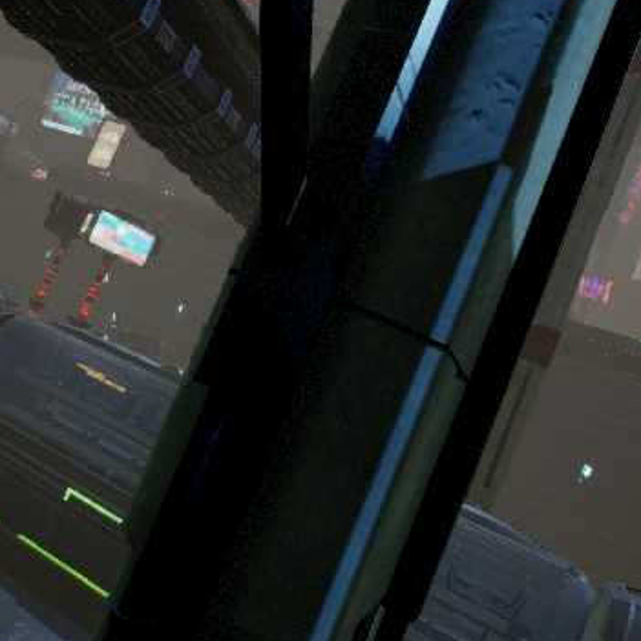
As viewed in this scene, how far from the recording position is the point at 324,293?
1.51 m

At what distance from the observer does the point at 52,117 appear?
2252 inches

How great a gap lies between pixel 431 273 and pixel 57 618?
1530 centimetres

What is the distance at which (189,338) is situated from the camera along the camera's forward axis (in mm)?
34865

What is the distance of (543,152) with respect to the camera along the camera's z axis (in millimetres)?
2060

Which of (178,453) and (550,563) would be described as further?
(550,563)

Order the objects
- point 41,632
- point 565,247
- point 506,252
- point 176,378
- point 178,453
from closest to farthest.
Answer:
point 178,453
point 506,252
point 41,632
point 176,378
point 565,247

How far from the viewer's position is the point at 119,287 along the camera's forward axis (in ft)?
123

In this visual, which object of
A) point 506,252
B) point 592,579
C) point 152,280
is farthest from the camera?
point 152,280

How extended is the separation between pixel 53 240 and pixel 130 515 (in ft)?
139

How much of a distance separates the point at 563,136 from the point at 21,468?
16.1m

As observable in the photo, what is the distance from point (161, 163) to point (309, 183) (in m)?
43.9

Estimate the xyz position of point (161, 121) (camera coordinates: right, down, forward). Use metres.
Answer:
(-3.38, -4.21, 12.34)

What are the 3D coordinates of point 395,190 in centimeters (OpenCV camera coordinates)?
(21, -36, 165)

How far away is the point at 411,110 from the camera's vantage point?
1.64 meters

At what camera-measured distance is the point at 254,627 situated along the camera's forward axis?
151cm

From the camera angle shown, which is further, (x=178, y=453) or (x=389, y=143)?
(x=178, y=453)

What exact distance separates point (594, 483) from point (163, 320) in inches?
990

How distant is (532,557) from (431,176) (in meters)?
29.1

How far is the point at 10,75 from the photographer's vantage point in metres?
67.6

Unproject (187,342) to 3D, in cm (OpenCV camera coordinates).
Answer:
(-805, 133, 3486)

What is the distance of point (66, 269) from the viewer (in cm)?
3922
